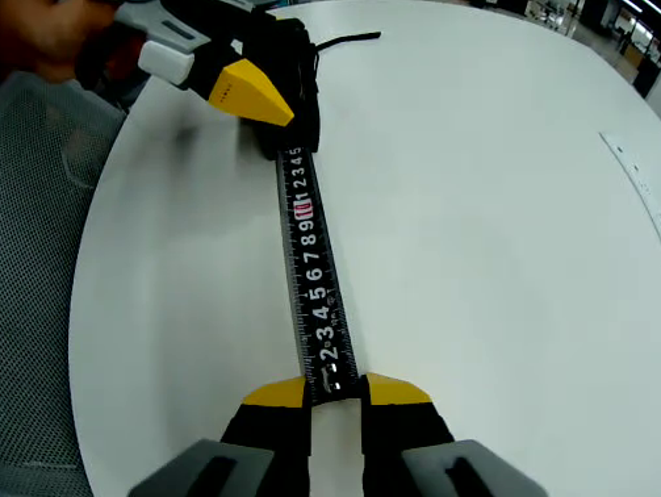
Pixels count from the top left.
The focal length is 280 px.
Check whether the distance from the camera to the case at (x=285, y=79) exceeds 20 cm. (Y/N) N
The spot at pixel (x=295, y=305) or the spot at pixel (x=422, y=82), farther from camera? The spot at pixel (x=422, y=82)
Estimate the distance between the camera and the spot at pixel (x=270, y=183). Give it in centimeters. 18.0 cm
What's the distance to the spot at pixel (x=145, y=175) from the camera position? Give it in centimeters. 19.9 cm
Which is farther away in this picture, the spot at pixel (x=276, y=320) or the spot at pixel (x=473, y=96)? The spot at pixel (x=473, y=96)
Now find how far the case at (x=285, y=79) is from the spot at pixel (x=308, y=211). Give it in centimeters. 8.2 cm
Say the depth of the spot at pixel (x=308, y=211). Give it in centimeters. 15.1 cm
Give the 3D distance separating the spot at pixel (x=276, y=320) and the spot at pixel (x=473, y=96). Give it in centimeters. 25.7 cm
